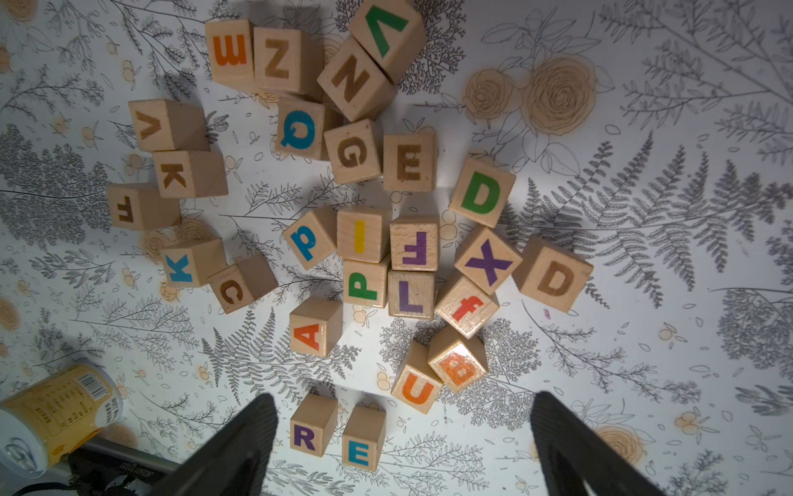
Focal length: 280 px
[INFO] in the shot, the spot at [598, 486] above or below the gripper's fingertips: below
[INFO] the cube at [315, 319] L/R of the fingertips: left
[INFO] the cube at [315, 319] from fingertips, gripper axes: 6 cm left, then 4 cm down, then 9 cm forward
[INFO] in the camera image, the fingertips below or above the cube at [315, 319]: below
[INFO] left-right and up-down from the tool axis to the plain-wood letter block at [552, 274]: 9 cm right, then 1 cm up
